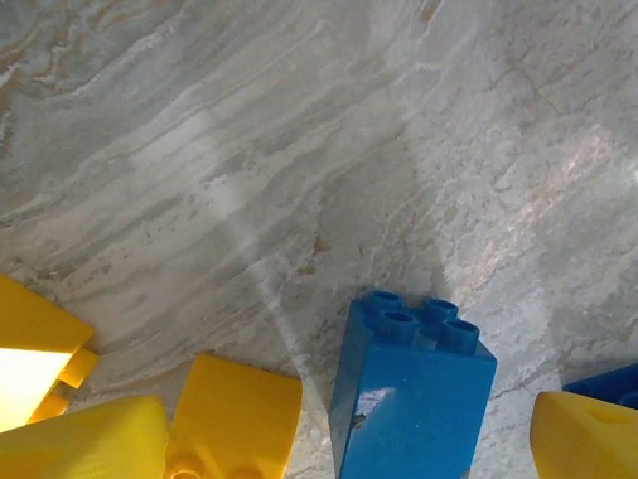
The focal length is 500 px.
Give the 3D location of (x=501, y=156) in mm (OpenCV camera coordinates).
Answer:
(51, -23, 135)

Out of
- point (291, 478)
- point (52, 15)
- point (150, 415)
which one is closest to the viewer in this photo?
point (150, 415)

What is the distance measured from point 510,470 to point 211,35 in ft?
0.512

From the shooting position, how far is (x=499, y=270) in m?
0.141

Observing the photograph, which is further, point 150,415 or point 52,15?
point 52,15

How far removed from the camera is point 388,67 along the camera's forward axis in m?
0.129

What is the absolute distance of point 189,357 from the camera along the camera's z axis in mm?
142

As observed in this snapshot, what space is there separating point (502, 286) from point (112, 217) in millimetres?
111

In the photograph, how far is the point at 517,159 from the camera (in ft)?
0.444

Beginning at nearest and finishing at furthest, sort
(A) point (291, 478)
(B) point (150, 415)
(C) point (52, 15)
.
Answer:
1. (B) point (150, 415)
2. (C) point (52, 15)
3. (A) point (291, 478)

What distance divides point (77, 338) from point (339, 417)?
0.233 feet

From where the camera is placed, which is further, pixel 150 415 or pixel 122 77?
pixel 122 77

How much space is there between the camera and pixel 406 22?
12.7 cm

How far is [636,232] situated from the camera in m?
0.141

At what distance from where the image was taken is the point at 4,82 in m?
0.126

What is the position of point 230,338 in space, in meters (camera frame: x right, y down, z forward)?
(-0.025, 0.028, 0.142)

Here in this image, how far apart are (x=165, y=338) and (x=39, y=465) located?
0.069 metres

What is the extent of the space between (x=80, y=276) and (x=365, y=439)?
86 millimetres

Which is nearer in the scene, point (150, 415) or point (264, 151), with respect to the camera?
point (150, 415)

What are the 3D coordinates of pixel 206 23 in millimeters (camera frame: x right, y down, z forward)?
(-28, -54, 125)

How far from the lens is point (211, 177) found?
5.21 inches

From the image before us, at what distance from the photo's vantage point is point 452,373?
0.113 m

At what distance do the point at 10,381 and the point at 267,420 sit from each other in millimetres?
62
